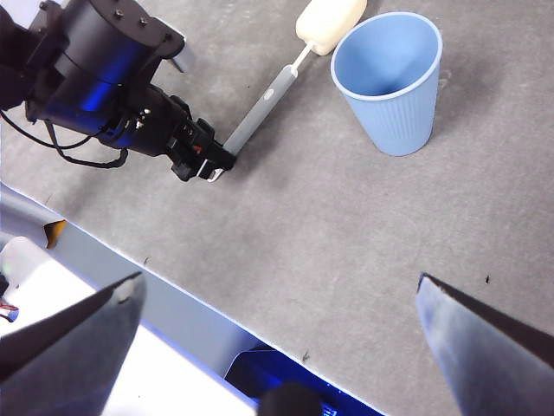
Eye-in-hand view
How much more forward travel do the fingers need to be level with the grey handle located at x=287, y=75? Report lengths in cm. Approx. 34.4 centimeters.
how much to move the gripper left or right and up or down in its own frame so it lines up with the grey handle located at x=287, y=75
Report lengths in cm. The gripper should go 0.5 centimeters to the right and 5.1 centimeters up.
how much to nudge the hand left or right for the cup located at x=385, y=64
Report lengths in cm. About 9.2 centimeters to the right, I think.
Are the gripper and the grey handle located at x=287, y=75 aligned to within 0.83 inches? No.
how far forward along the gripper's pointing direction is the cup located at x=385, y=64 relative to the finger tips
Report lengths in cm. Roughly 25.7 centimeters.
